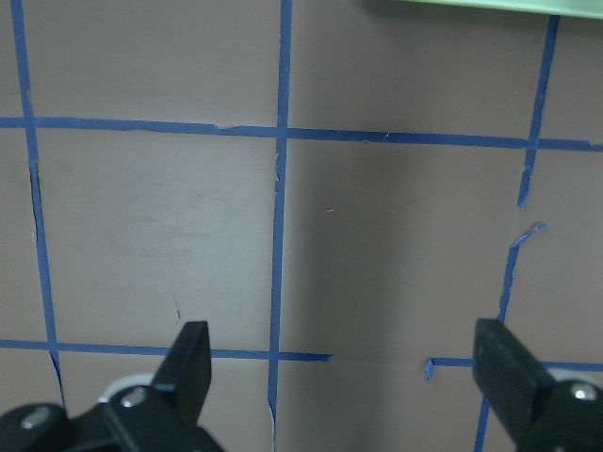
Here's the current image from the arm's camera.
[INFO] farther from camera (the surface at (53, 55) vs the surface at (536, 306)): the surface at (536, 306)
[INFO] estimated 3D distance, the surface at (53, 55) to the surface at (333, 422): 19 inches
[INFO] range to the surface at (89, 211): 17 inches
[INFO] camera range to the surface at (194, 341): 5 inches
[INFO] the surface at (182, 324) camera distance: 18 inches
[INFO] depth at the surface at (87, 254): 18 inches
